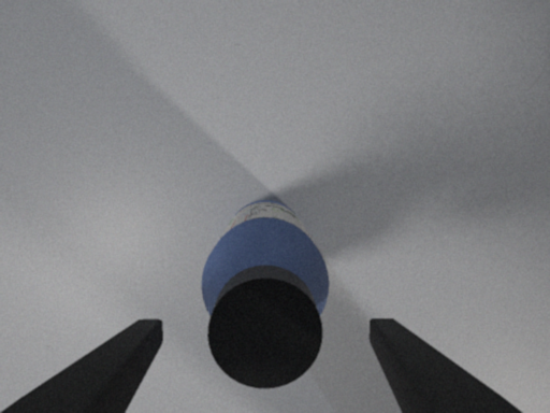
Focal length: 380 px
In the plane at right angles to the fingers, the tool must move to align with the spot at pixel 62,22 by 12 cm to the left and 13 cm up.
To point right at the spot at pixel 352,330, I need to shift 5 cm to the right and 5 cm down.
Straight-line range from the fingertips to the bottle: 3 cm.
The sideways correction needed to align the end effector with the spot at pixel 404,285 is 8 cm to the right.
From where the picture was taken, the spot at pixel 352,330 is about 24 cm away.
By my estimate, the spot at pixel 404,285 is 24 cm from the camera.
